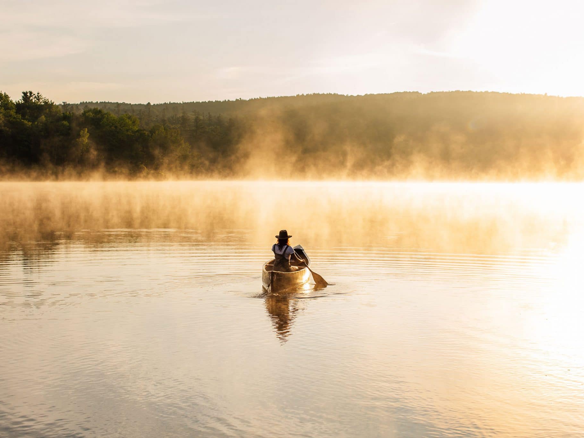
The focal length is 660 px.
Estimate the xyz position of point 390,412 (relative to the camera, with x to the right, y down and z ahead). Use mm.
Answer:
(1541, 3031, 10416)

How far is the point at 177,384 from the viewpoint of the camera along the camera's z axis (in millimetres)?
11495

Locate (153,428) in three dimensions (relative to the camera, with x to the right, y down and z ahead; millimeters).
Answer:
(-2009, 3037, 9588)

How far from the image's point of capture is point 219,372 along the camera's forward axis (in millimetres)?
12228

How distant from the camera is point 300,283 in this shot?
21.2m

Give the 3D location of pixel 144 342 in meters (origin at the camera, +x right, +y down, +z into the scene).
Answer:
(-3.19, 2.67, 14.29)

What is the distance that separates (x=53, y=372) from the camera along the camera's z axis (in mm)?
12039

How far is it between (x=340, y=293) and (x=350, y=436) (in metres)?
11.2

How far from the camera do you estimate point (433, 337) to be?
15.1 metres

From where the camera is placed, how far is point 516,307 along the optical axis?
61.0 ft

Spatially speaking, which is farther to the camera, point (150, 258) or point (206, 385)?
point (150, 258)

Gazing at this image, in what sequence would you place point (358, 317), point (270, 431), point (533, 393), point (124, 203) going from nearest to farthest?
point (270, 431)
point (533, 393)
point (358, 317)
point (124, 203)

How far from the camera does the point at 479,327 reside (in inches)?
639

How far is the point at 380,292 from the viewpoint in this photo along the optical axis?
20.8m

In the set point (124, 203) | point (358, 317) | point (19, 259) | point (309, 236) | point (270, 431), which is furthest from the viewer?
point (124, 203)

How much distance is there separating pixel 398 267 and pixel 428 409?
1632 centimetres

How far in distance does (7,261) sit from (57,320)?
11887 mm

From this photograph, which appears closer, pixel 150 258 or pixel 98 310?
pixel 98 310

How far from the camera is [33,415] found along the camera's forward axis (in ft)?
33.0

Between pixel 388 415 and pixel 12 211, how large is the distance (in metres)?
54.5

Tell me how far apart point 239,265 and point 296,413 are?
16.6 metres

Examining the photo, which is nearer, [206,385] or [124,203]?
[206,385]

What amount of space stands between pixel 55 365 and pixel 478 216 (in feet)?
166
